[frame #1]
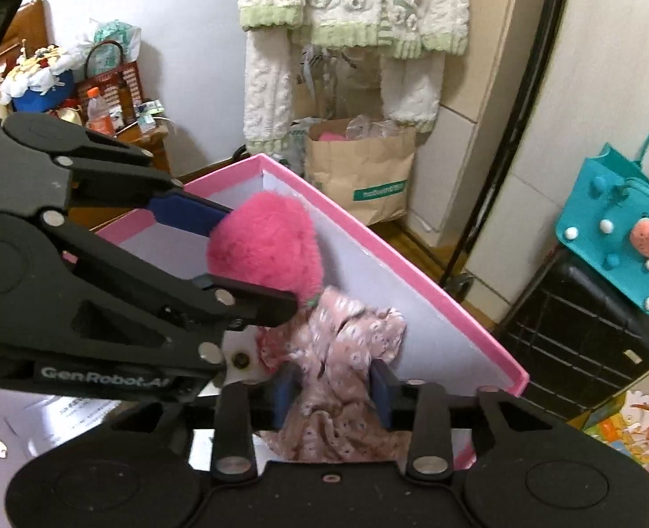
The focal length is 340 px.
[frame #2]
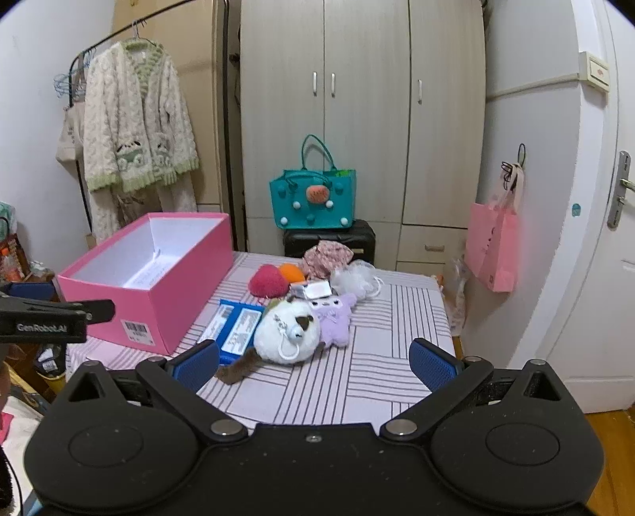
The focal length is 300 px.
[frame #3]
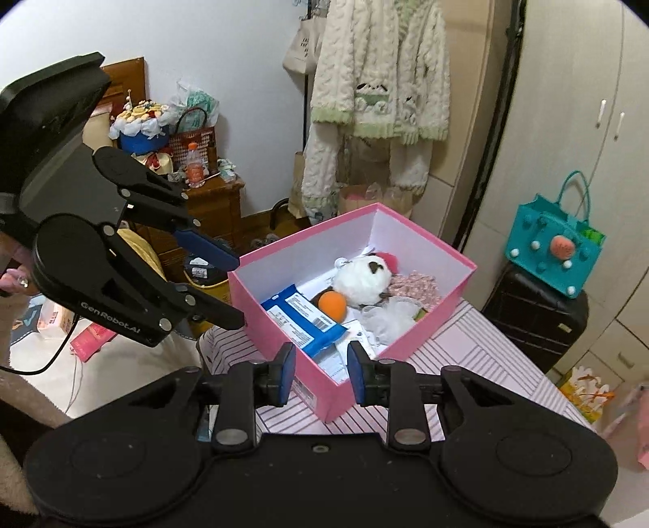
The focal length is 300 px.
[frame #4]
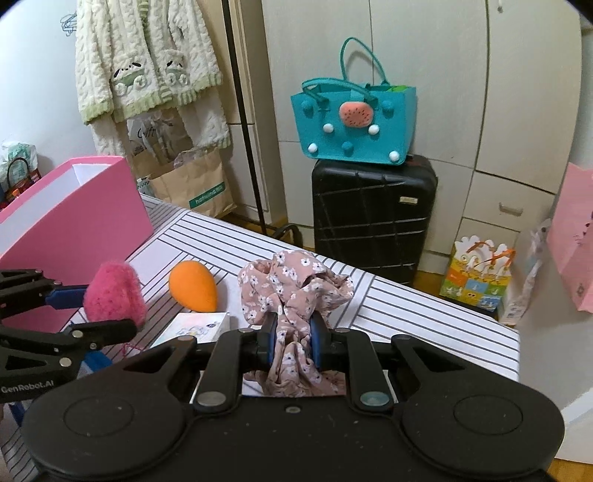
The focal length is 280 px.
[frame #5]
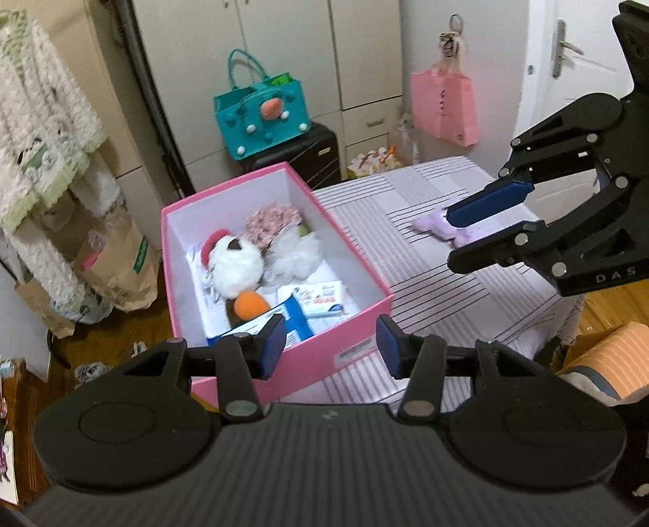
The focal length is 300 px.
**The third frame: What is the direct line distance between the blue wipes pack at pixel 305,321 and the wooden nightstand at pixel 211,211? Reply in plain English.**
Estimated: 0.830 meters.

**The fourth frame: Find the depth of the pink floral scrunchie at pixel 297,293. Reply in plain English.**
Roughly 0.140 meters from the viewpoint.

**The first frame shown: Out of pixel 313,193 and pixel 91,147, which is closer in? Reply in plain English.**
Looks like pixel 91,147.

